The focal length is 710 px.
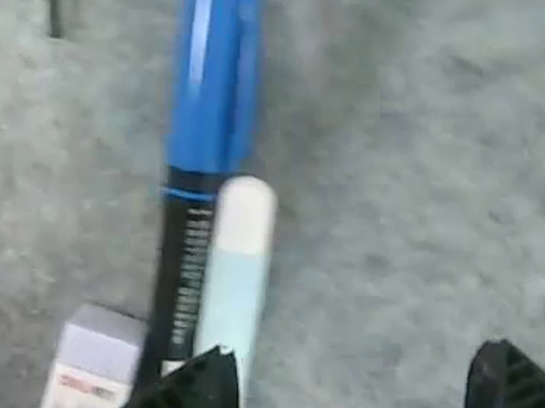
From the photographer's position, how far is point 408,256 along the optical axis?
146mm

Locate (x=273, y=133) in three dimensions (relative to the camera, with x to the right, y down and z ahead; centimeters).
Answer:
(0.0, -1.4, 14.0)

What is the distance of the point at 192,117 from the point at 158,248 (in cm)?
2.8

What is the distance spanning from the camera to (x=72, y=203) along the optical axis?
142 millimetres

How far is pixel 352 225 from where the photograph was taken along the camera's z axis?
5.69 inches

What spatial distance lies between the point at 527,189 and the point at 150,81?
0.254ft

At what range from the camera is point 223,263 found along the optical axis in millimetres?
140

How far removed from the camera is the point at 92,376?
5.41 inches

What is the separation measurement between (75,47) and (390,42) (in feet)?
0.20

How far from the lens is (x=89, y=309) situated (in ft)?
0.48

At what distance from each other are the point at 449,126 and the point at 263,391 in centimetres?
6.8

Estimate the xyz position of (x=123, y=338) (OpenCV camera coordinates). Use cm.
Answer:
(-2.9, 2.6, 13.8)

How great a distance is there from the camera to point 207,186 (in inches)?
5.40

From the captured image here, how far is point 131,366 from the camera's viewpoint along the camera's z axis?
138mm
